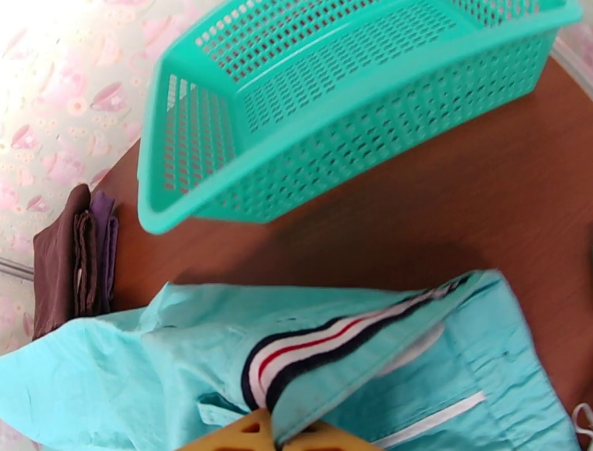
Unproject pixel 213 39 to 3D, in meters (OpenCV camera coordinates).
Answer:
(-0.092, -0.216, 0.318)

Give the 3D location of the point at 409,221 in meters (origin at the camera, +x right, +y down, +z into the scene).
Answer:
(0.079, -0.004, 0.217)

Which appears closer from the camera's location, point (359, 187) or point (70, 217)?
point (359, 187)

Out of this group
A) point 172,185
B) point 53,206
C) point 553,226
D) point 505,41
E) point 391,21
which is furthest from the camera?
point 53,206

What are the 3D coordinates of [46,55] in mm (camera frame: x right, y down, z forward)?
(-356, -260, 304)

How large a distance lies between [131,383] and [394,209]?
292mm

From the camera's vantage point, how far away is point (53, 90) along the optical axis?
357 millimetres

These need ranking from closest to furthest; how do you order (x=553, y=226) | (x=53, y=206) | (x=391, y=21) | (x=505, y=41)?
(x=505, y=41) → (x=553, y=226) → (x=391, y=21) → (x=53, y=206)

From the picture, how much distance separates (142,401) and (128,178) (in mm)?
348

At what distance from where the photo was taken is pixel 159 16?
0.336m

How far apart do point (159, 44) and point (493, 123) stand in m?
0.420

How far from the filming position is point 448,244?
198 mm

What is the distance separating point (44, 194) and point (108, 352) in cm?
44.4

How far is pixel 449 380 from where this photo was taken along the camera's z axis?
160mm

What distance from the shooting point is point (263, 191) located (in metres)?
0.220

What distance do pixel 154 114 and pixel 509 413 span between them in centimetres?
35.1

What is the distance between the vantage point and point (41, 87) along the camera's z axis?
340mm

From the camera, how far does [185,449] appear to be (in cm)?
5.9

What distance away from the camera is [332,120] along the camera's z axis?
0.490 feet

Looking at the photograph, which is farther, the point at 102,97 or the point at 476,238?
the point at 102,97

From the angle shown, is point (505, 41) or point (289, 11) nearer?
point (505, 41)

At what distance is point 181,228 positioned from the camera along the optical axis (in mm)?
345
